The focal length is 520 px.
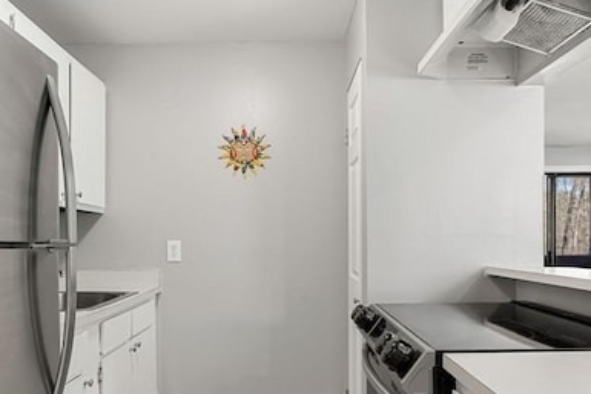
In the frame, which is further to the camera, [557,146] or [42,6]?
[557,146]

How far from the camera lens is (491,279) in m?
2.24

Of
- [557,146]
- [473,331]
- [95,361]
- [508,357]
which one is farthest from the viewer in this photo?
[557,146]

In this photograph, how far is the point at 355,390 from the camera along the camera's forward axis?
2608mm

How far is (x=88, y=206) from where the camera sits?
286 cm

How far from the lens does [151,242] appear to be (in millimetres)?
3116

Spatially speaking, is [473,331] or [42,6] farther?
[42,6]

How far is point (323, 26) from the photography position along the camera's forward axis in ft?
9.73

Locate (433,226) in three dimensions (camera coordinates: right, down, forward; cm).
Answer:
(61, 13, 226)

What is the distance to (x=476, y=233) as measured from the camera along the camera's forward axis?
7.40 feet

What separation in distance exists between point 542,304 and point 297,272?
57.5 inches

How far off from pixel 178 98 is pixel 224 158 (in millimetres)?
451

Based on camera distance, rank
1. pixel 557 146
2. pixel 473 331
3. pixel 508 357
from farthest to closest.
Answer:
pixel 557 146, pixel 473 331, pixel 508 357

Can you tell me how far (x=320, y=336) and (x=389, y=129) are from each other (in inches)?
54.5

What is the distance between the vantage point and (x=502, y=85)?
2.26 meters

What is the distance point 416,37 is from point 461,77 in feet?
0.89

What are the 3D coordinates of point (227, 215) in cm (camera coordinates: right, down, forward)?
(-40, 12, 313)

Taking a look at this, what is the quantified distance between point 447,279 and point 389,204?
0.42 metres

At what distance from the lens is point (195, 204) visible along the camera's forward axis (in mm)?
3138

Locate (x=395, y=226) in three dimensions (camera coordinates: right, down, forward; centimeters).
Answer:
(44, 13, 226)

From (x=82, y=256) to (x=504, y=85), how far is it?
2.48 m

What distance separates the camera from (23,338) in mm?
1127

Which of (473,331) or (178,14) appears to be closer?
(473,331)
